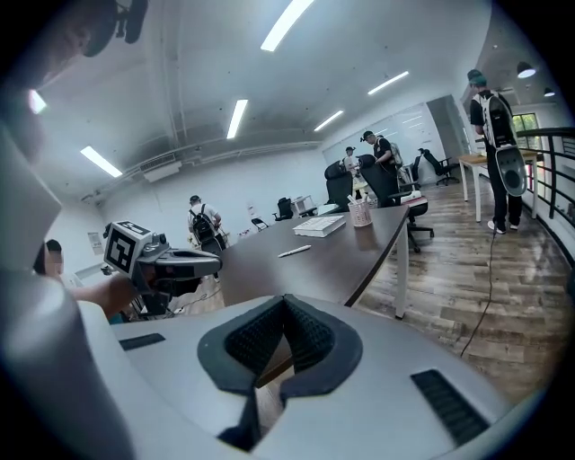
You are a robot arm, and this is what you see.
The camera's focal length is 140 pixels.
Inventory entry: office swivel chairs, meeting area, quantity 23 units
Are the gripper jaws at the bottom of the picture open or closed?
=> The jaws are partly open, with a gap between them that narrows to where their tips meet.
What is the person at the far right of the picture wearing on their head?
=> The person is wearing a green cap or beanie.
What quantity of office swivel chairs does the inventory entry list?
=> 23 units
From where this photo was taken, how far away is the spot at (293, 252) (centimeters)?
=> approx. 55.8 cm
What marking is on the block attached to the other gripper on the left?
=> A black-and-white square code pattern
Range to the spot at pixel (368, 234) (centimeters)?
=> approx. 45.3 cm
